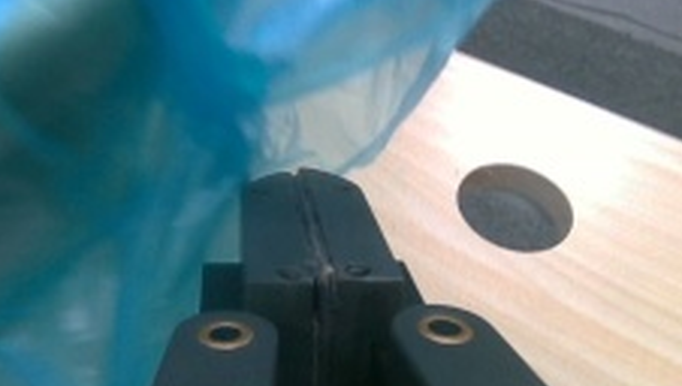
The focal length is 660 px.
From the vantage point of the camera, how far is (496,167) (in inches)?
12.83

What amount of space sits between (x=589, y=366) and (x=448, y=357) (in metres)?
0.22

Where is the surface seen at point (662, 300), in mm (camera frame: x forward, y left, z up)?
(289, -127, -43)

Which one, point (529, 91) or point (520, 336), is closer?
point (520, 336)

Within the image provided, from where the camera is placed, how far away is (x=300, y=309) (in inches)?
3.16

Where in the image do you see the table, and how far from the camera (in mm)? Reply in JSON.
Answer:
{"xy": [514, 206], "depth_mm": 317}

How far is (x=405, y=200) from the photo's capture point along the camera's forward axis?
1.008 feet

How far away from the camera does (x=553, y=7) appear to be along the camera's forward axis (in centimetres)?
149.8

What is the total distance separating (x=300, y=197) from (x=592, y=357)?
7.76 inches

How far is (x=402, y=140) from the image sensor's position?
33.0 centimetres

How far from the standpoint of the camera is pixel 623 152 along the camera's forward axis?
0.34m

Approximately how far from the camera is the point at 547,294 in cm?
28.4

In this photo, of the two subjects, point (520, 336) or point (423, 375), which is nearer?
point (423, 375)

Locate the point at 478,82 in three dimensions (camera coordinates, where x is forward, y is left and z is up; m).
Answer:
(0.361, -0.071, 0.058)

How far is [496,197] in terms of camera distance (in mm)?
319

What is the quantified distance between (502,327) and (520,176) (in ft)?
0.27

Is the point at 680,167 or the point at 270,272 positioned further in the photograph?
the point at 680,167

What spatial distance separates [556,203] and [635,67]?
1203 mm
